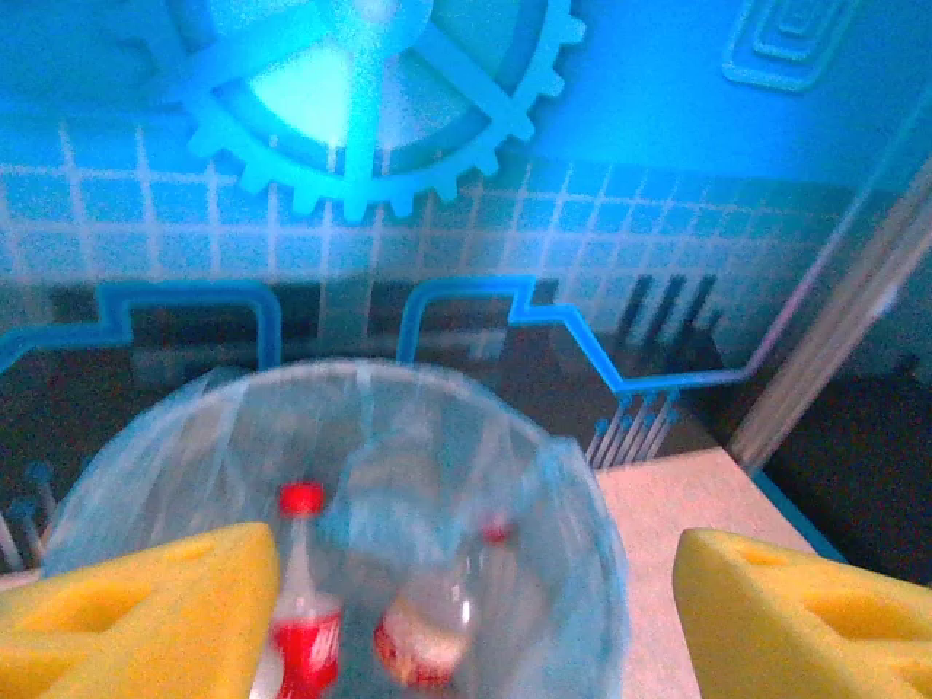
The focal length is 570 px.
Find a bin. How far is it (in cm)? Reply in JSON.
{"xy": [583, 497], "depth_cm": 32.8}
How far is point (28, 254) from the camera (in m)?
0.345
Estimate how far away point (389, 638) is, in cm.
36.2
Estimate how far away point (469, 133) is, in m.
0.401
